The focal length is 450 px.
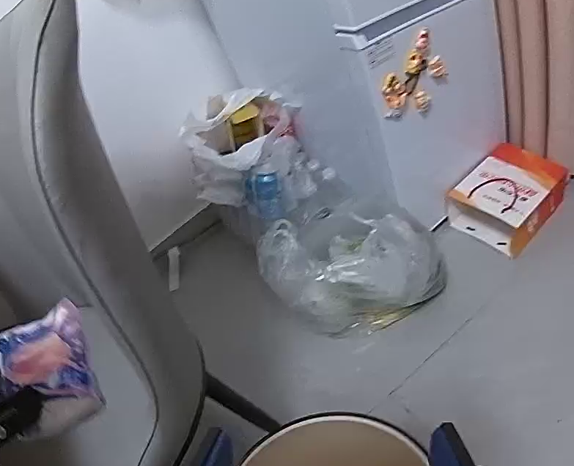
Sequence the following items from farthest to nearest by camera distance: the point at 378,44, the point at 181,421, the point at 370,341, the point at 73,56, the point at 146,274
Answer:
the point at 370,341 → the point at 378,44 → the point at 181,421 → the point at 146,274 → the point at 73,56

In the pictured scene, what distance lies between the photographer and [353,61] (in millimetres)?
771

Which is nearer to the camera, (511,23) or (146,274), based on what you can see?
(146,274)

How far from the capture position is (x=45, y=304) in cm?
67.6

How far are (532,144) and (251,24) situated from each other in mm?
762

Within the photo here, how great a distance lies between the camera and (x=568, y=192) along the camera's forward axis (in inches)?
41.19

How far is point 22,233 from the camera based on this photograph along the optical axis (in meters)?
0.615

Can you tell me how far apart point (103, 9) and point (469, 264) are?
1.081 meters

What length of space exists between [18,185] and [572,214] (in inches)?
46.64

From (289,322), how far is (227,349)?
0.541ft

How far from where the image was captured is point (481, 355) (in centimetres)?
82.5

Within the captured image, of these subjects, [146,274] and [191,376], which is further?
[191,376]

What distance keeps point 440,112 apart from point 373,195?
0.817 feet

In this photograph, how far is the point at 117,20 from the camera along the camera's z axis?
0.980 metres

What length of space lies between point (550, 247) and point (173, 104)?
1.027 metres

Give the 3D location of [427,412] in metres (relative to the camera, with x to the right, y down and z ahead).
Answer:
(0.270, 0.341, 0.784)

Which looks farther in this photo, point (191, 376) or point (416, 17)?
point (416, 17)

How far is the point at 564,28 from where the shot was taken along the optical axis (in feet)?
2.508

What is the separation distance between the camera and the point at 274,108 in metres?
1.078

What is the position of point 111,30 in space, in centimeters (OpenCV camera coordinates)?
(-43.8, -51.9, 98.4)

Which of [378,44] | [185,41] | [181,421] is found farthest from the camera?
[185,41]

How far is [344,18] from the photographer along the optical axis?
708 millimetres

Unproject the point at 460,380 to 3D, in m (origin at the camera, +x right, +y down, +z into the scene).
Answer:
(0.341, 0.284, 0.806)
